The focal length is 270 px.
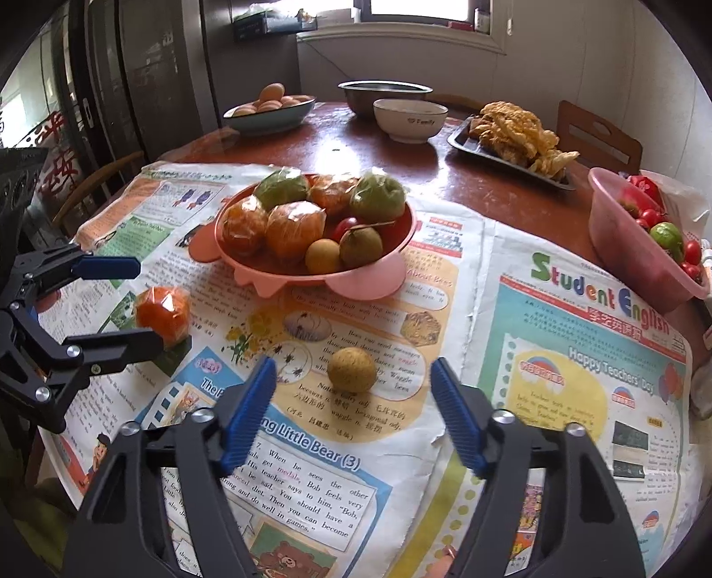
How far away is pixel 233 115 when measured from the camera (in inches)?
15.81

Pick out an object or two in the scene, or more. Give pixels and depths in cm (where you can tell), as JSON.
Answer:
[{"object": "small brown round fruit", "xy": [351, 370], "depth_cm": 12.3}, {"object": "pink fruit bowl", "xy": [249, 266]}, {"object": "plastic-wrapped orange", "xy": [163, 315], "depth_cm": 13.3}]

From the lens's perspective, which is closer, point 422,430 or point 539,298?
point 422,430

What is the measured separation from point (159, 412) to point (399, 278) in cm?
16.5

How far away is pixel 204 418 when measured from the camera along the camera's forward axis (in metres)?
0.065

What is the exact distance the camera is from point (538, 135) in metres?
0.281

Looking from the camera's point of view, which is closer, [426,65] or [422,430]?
[422,430]

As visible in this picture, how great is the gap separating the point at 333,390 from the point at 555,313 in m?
0.166

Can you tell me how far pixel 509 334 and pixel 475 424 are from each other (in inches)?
4.14

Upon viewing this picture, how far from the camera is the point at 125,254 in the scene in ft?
0.717

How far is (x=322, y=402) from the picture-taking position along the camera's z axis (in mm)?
132

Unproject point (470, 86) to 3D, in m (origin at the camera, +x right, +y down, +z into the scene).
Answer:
(0.494, -0.867, 0.816)

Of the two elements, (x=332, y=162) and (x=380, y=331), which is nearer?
(x=380, y=331)

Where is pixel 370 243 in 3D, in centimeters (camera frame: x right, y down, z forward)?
(1.0, -2.9, 15.6)

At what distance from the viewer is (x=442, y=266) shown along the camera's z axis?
19.0 centimetres

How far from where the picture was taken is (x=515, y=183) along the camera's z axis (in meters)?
0.293

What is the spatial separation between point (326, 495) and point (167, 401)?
107 millimetres

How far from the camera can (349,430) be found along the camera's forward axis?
122mm
